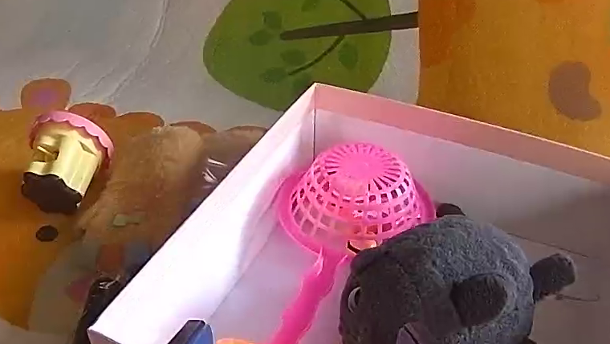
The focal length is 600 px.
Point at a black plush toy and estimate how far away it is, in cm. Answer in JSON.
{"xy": [455, 276], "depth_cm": 21.5}
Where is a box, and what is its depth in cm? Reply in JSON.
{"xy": [228, 268], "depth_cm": 27.8}
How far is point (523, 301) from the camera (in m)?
0.212
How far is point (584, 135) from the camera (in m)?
0.343
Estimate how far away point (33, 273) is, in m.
0.303
